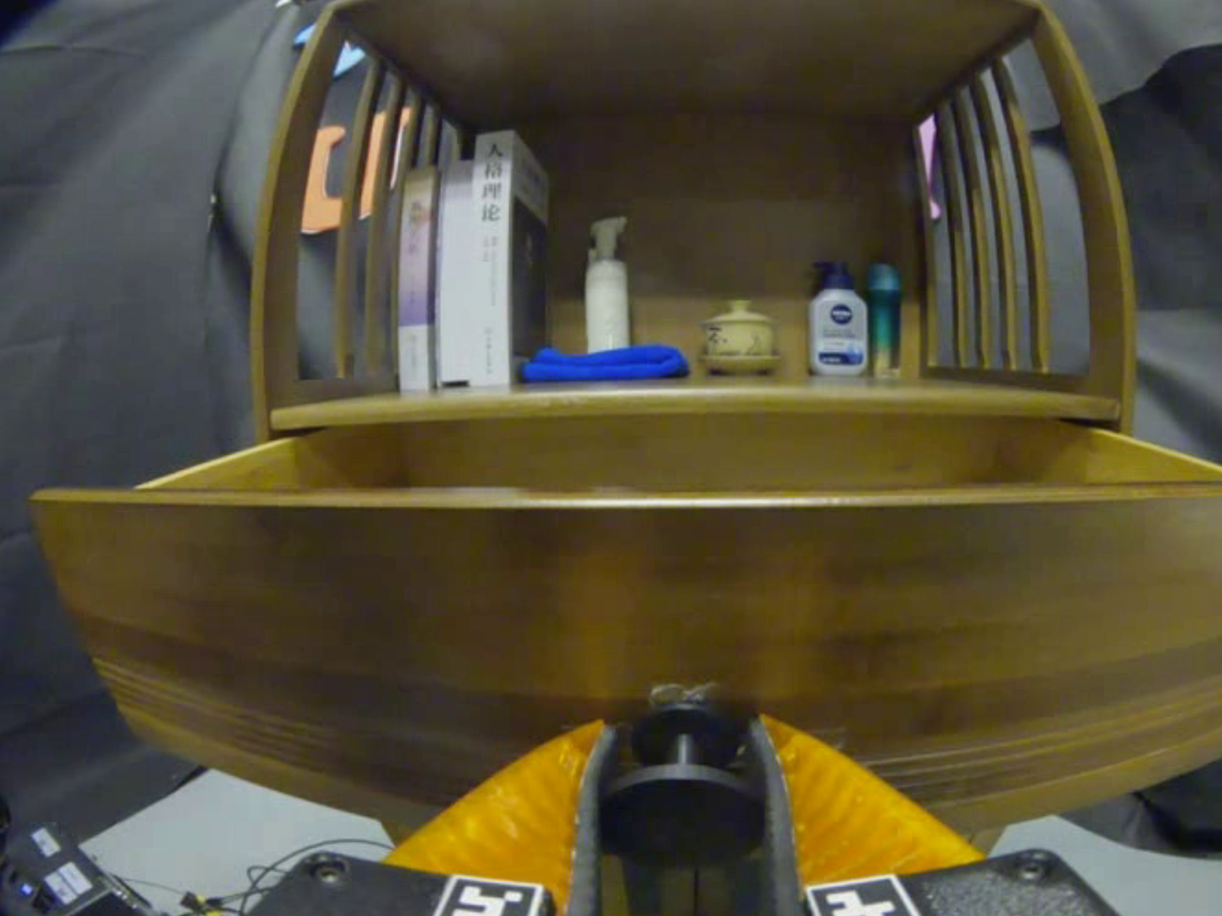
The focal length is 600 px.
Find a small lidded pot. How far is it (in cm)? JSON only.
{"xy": [740, 338], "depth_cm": 55.5}
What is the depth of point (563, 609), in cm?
13.8
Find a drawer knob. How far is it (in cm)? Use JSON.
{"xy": [681, 787], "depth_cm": 10.2}
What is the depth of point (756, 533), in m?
0.133
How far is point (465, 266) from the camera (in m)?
0.450
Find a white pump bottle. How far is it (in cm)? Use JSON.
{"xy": [607, 292], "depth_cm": 57.2}
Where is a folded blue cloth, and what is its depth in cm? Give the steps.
Pixel: (605, 364)
Endpoints: (522, 367), (688, 361)
Span in the image = sqrt((688 - 522)^2 + (367 - 361)^2) = 166 px
Actual span ≈ 14.3 cm
Depth = focal length * actual span / span in the image = 600 * 14.3 / 166 = 51.7 cm
